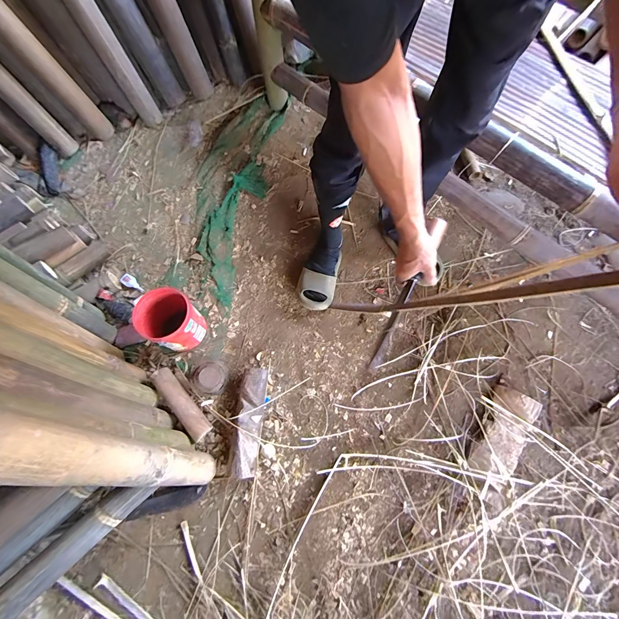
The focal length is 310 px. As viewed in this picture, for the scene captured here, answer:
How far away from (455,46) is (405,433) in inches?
33.80

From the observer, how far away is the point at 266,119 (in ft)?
3.790

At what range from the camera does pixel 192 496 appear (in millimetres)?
794

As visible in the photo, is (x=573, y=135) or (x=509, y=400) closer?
(x=573, y=135)

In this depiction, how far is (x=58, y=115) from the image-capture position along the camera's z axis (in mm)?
1083

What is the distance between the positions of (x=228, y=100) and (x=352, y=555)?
1.553 metres

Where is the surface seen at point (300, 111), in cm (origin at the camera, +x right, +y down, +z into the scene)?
(-3.5, -76.3, 117.9)

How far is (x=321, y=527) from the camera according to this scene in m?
0.782

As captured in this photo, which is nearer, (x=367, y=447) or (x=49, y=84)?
(x=367, y=447)

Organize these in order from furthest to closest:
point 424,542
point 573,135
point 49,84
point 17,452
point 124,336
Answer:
point 49,84, point 124,336, point 424,542, point 573,135, point 17,452

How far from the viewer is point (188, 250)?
100.9cm

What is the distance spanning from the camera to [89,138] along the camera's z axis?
1147 mm

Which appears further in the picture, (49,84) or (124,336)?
(49,84)

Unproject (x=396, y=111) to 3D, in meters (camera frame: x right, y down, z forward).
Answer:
(0.097, -0.222, 0.343)

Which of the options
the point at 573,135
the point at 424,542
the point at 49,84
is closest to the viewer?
the point at 573,135

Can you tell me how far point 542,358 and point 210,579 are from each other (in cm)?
104.5

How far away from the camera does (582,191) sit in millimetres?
650

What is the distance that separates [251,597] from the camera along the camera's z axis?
0.725 m

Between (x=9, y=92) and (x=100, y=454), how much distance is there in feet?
4.032

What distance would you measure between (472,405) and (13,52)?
5.658 feet

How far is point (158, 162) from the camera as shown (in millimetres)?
1111

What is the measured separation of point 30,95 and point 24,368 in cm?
108.8

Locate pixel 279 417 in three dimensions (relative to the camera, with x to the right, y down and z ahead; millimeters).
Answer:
(-83, 300, 853)
